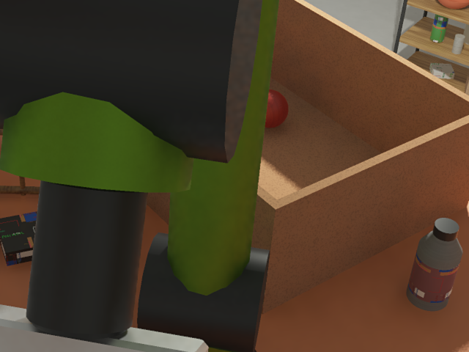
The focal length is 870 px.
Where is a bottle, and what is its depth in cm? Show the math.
Pixel: (435, 267)
Opposite edges: (415, 258), (457, 270)
Size in the image = sqrt((457 - 415)^2 + (270 - 258)^2) = 44 px
Physical size: about 5.4 cm
Distance from the camera = focal length * physical size / size in the image = 870 * 5.4 / 44 = 106.8 cm
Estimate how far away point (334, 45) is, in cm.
140.8
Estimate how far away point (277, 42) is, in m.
1.524
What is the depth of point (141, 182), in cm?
35.2
